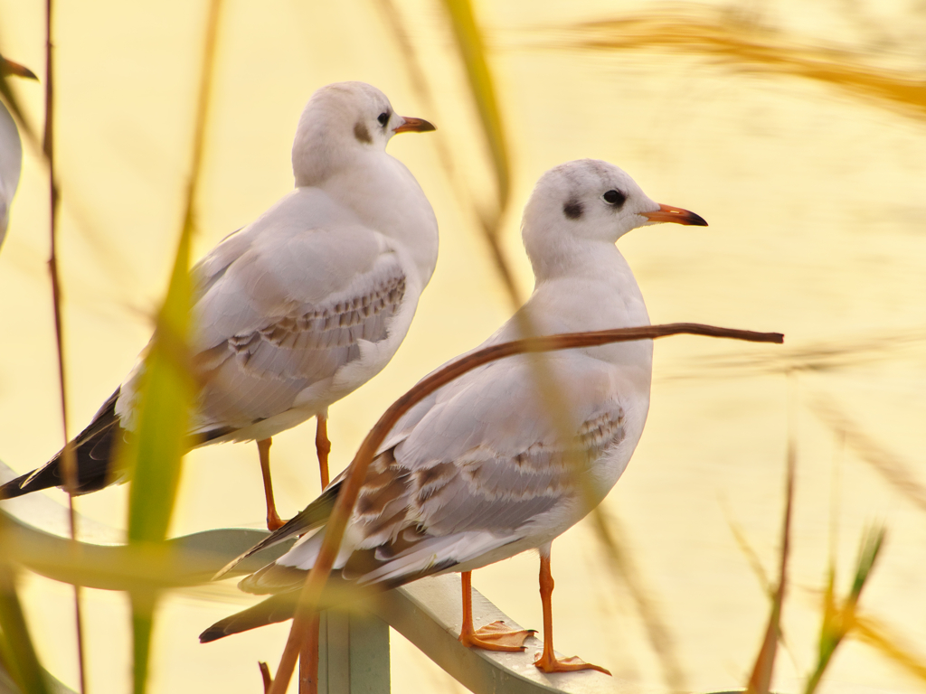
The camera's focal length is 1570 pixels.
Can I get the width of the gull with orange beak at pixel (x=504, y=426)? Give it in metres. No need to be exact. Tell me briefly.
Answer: It measures about 0.10 meters.
